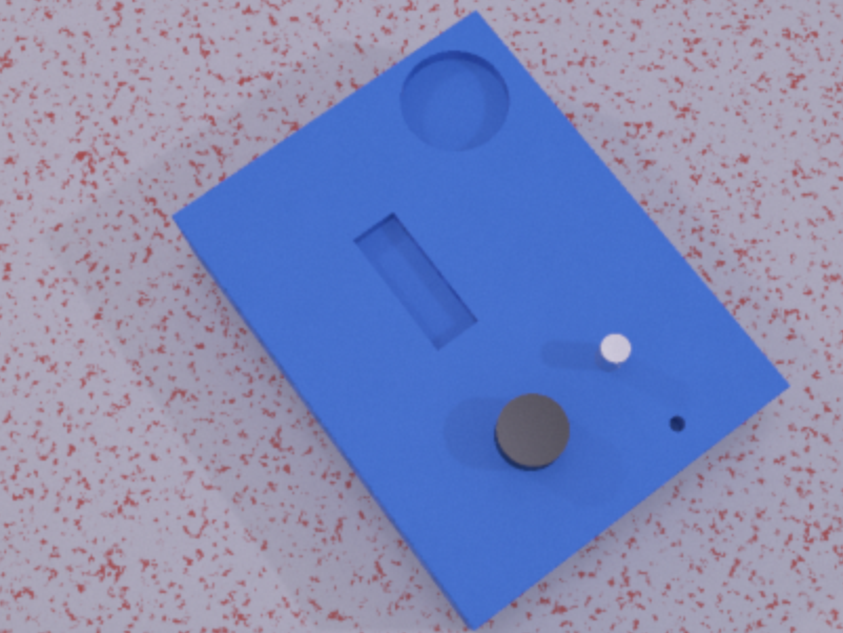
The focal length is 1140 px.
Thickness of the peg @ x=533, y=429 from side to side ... 1 inch
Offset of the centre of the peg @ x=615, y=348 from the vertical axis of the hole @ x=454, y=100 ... 5 inches
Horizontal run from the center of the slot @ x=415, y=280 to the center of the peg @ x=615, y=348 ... 3 inches
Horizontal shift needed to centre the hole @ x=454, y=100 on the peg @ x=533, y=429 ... 5 inches
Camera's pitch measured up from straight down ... 15 degrees
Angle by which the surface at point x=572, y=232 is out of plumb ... 90 degrees
